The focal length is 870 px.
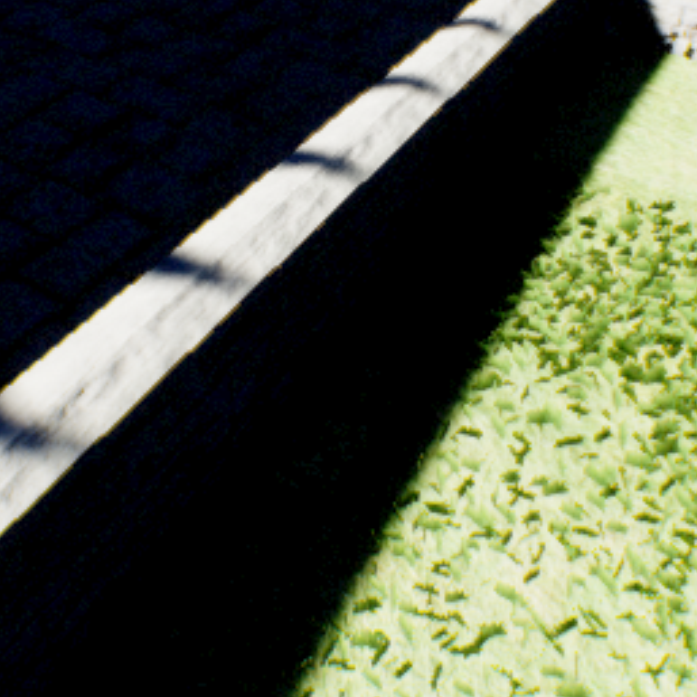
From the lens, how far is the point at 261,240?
10.3ft

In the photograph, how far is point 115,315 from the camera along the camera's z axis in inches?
112

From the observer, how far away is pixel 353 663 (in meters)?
3.21

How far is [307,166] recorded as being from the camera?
11.2 ft

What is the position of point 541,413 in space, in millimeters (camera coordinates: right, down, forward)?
(820, 241, 3815)

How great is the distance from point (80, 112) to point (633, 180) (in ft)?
11.1

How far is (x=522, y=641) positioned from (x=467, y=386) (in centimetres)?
109

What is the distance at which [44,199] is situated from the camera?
4.57m

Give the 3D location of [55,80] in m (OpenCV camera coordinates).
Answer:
(-1.92, -1.77, 5.45)

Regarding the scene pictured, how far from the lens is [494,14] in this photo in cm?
450

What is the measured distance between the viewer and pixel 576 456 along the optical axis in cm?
375

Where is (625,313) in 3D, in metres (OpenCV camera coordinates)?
(1.33, -0.20, 4.20)

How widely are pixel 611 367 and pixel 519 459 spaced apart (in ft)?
2.38

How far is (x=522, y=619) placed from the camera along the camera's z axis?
327 cm

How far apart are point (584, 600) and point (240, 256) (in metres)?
1.75

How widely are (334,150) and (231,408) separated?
3.62 feet

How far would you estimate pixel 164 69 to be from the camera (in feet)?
18.4
